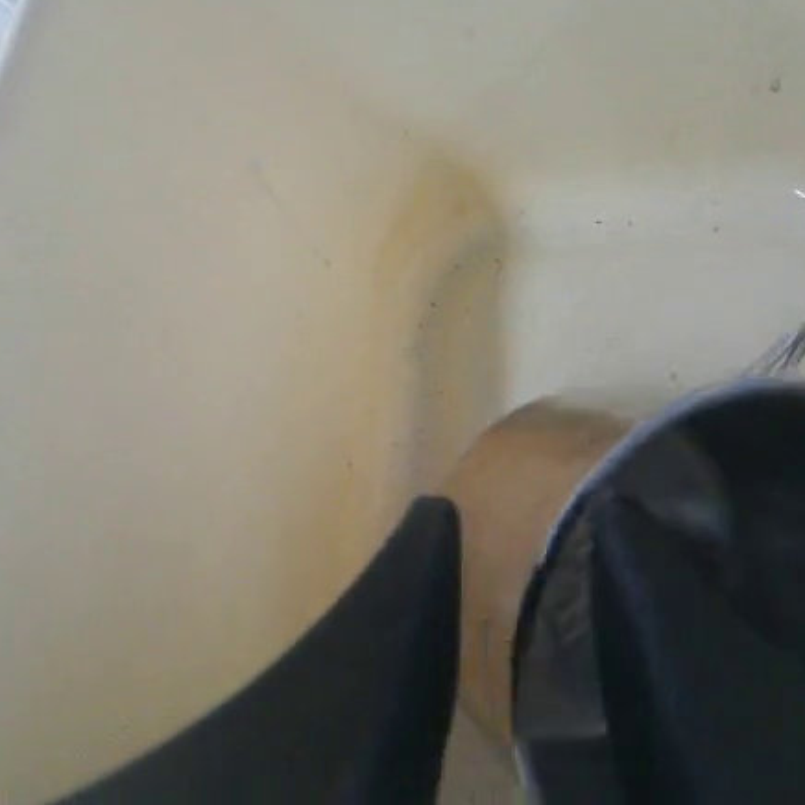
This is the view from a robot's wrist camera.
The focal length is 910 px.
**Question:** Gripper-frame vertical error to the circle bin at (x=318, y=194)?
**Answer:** 2.2 centimetres up.

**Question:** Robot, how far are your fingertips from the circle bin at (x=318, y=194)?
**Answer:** 13.5 centimetres.

